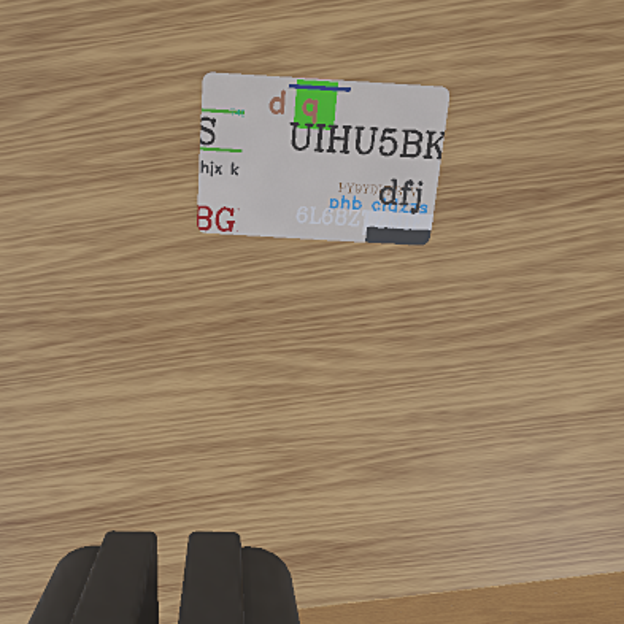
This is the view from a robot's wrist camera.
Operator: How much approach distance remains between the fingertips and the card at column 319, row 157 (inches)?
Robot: 6.0
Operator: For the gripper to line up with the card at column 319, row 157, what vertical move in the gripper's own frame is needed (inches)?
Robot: up 2.7
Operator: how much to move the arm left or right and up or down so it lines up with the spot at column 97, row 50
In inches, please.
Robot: left 1.5, up 4.1
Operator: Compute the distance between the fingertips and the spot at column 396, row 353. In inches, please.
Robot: 6.6
